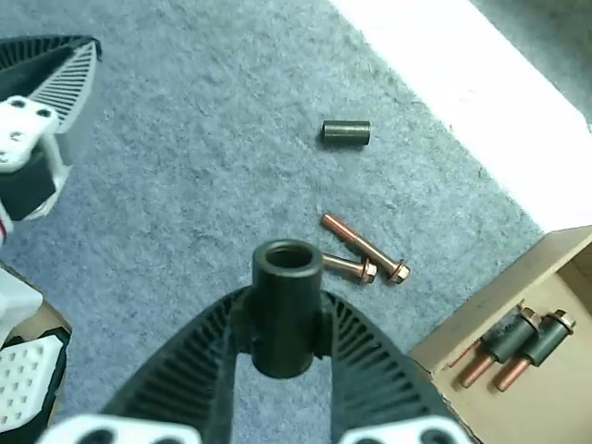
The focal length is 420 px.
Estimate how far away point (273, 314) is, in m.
0.10
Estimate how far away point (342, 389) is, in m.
0.09
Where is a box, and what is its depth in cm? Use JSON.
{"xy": [481, 319], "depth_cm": 26.8}
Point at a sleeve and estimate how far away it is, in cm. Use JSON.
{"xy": [287, 277], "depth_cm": 9.8}
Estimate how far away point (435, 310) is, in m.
0.31
